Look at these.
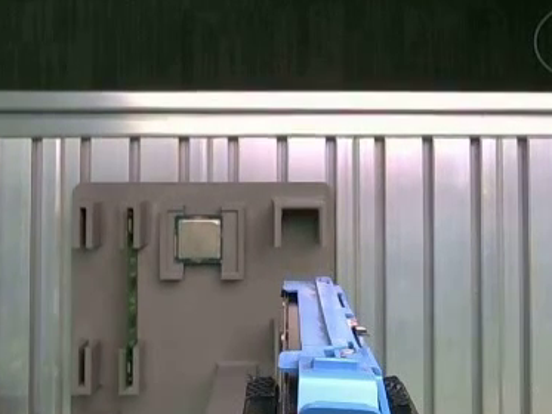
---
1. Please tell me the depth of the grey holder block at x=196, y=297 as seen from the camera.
46.8 cm.
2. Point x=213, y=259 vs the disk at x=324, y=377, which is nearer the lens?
The disk at x=324, y=377.
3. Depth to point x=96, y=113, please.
47.0 cm.
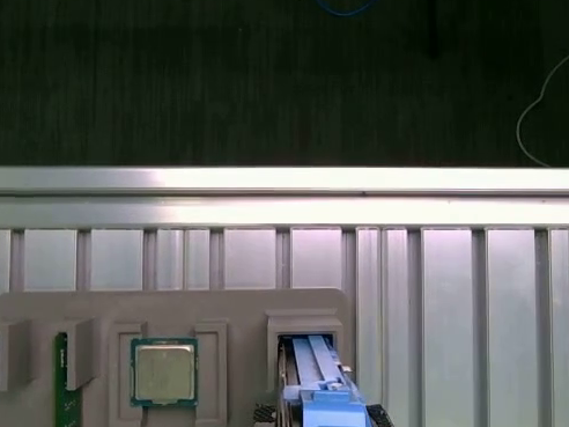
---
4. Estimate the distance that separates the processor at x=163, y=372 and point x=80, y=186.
11.9 cm.
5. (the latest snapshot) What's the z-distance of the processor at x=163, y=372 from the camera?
24.7 cm.
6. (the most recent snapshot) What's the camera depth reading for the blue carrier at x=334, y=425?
12.3 cm.
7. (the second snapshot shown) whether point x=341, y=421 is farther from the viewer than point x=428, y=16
No.
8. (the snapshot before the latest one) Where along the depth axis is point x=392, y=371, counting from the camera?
48.5 cm.
